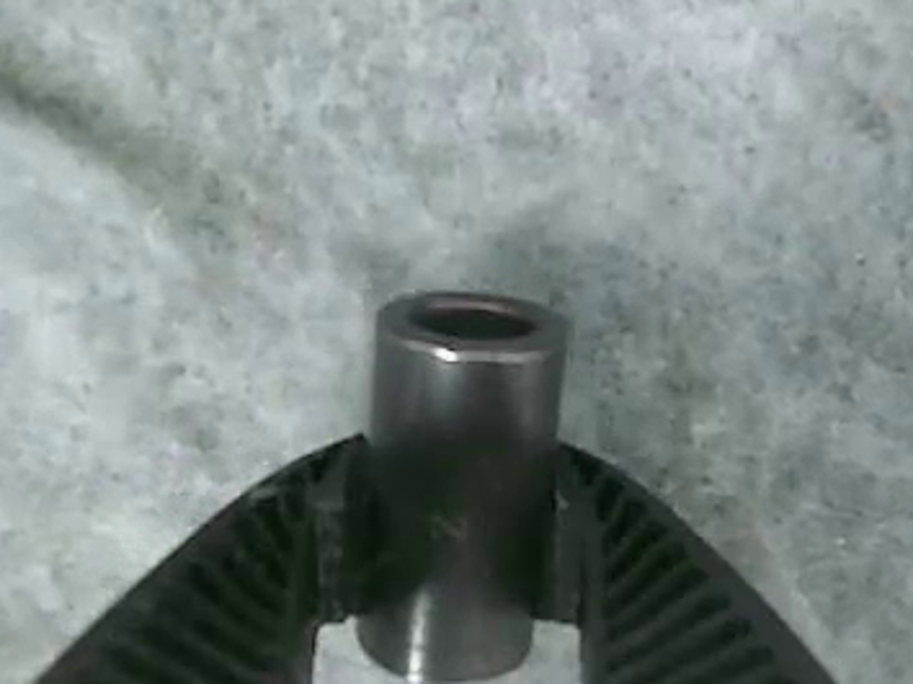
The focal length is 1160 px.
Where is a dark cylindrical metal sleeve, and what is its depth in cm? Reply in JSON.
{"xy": [470, 365], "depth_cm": 10.6}
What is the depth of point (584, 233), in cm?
12.5
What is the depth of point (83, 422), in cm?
12.5
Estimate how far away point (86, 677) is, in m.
0.089
